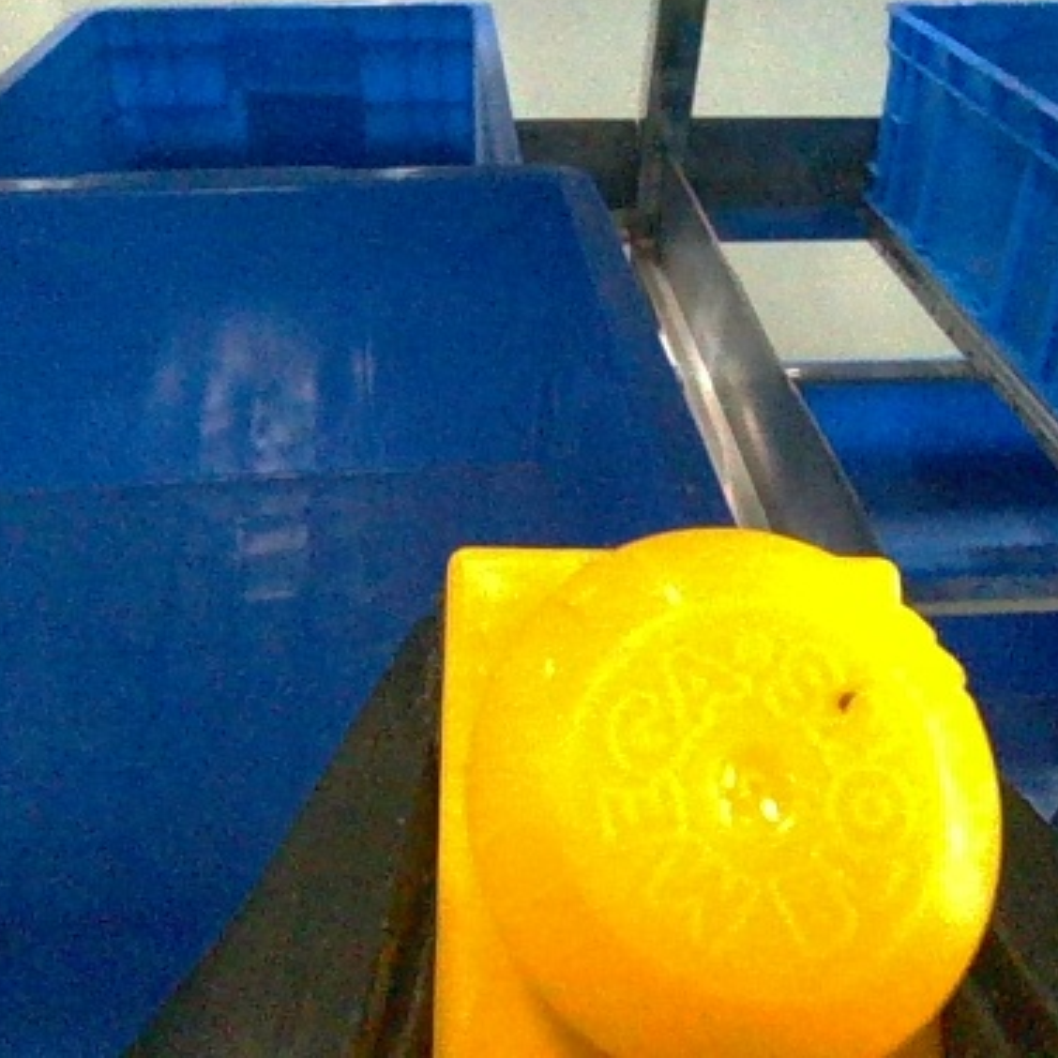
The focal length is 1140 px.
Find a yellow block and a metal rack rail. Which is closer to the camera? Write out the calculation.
Yellow block: at (704, 789), depth ~ 6.3 cm
Metal rack rail: at (735, 415), depth ~ 73.5 cm
Compare the depths: 6.3 < 73.5
Answer: yellow block
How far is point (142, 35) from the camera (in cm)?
91.7
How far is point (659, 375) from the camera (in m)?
0.39
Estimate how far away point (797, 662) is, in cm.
6.7
